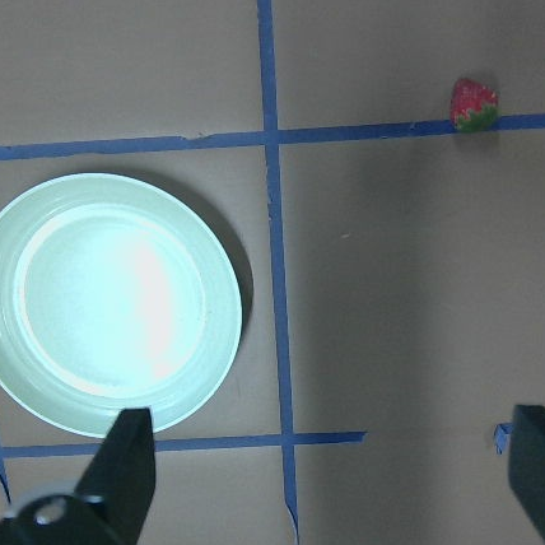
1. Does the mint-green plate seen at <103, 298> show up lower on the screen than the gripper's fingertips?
no
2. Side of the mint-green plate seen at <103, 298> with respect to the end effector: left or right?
left
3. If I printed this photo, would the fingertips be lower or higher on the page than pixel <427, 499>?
higher
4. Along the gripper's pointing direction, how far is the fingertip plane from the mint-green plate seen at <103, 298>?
28.3 centimetres
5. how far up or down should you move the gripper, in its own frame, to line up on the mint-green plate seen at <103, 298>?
3.4 centimetres down
